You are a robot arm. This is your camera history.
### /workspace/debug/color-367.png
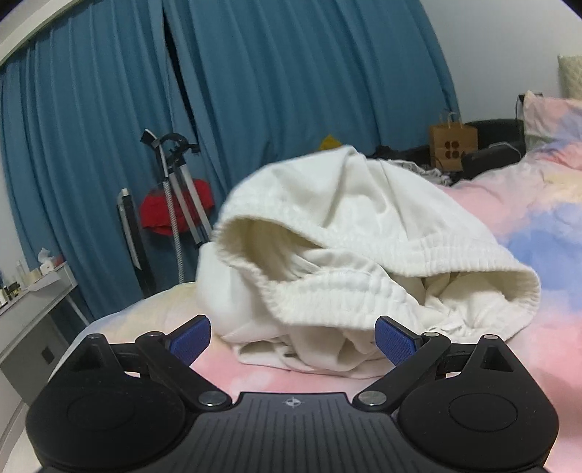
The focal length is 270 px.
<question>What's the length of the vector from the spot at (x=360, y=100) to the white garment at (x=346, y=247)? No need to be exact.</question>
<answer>5 ft</answer>
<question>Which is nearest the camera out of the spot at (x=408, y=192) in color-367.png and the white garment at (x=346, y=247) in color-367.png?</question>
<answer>the white garment at (x=346, y=247) in color-367.png</answer>
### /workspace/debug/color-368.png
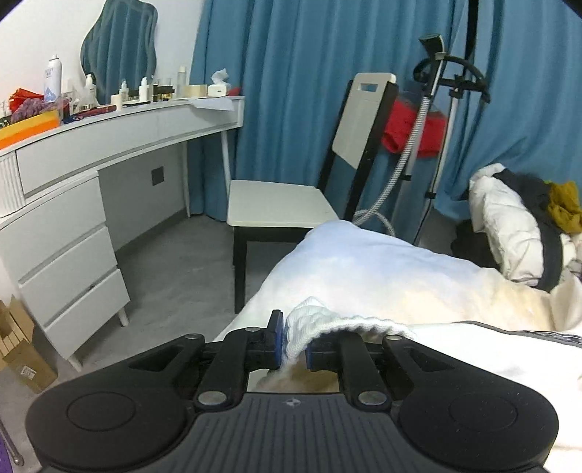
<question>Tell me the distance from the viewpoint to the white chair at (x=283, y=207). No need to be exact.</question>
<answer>3 ft</answer>
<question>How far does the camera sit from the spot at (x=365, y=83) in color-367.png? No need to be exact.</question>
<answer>5 ft</answer>
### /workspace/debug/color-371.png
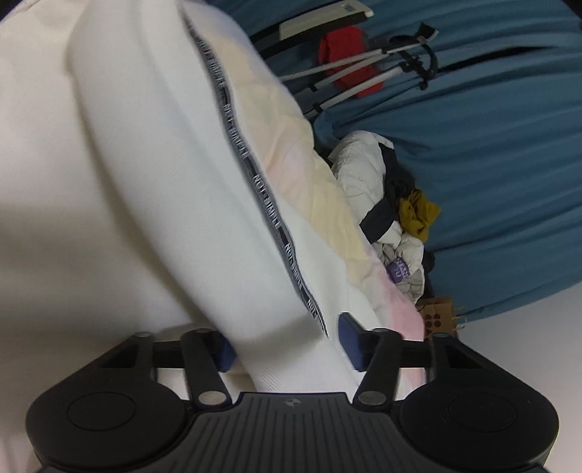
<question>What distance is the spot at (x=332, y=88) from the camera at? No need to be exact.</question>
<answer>4 ft</answer>
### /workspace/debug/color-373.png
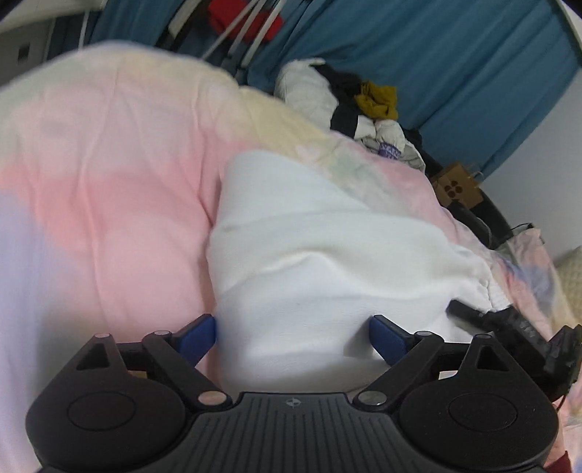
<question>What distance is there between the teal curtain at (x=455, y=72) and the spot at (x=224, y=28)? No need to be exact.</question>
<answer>5 ft</answer>
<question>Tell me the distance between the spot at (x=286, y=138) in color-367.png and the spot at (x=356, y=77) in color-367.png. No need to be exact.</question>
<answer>2 ft</answer>
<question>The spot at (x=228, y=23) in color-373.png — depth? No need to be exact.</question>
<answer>3 ft</answer>
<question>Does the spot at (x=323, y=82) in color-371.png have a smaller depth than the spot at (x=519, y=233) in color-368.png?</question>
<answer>no</answer>
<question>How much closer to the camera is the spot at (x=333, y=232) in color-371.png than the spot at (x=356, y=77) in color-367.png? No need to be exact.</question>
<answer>3 ft</answer>
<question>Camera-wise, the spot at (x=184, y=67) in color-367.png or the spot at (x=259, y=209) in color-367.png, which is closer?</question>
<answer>the spot at (x=259, y=209) in color-367.png</answer>
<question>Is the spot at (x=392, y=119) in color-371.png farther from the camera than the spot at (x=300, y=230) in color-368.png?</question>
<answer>yes</answer>
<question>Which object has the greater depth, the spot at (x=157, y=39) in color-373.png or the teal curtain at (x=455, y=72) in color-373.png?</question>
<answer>the teal curtain at (x=455, y=72) in color-373.png</answer>
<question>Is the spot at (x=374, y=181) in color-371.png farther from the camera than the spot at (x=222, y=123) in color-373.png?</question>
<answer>yes</answer>
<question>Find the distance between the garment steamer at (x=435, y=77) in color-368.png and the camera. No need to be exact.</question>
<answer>3 ft</answer>
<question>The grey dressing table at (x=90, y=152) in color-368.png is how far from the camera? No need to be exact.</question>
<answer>2 ft</answer>
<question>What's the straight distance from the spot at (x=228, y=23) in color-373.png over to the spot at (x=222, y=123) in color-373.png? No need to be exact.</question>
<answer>4 ft</answer>
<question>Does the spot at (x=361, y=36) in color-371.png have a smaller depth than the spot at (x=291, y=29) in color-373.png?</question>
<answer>yes</answer>
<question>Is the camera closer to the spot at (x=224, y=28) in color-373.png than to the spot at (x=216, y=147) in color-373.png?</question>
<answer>no</answer>
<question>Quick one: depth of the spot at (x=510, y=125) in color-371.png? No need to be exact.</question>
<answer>3 ft</answer>
